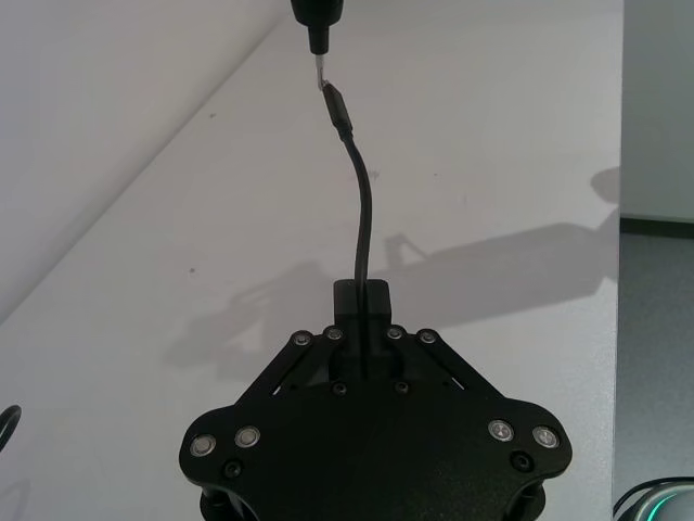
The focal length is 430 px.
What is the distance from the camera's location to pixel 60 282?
43.0cm

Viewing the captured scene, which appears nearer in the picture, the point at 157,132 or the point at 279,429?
the point at 279,429

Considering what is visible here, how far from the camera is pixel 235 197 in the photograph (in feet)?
1.46

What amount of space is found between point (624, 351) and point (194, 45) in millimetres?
1197

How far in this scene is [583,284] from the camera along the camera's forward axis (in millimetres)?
280

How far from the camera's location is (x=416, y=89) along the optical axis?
0.49m

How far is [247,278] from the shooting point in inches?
14.29

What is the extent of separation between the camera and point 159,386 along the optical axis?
31.3cm

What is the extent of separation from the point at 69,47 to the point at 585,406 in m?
0.56

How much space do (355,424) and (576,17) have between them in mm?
596

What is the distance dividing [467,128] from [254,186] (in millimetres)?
225

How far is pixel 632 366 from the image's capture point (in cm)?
108.1

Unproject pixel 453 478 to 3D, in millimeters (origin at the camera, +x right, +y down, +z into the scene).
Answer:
(23, 45, 90)

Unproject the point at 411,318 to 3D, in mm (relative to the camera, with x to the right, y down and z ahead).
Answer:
(44, 37, 297)

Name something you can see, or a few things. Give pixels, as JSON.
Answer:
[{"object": "cable", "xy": [365, 217]}]

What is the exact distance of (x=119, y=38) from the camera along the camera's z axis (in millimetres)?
492

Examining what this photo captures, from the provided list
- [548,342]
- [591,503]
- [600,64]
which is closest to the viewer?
[591,503]

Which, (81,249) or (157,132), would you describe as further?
(157,132)
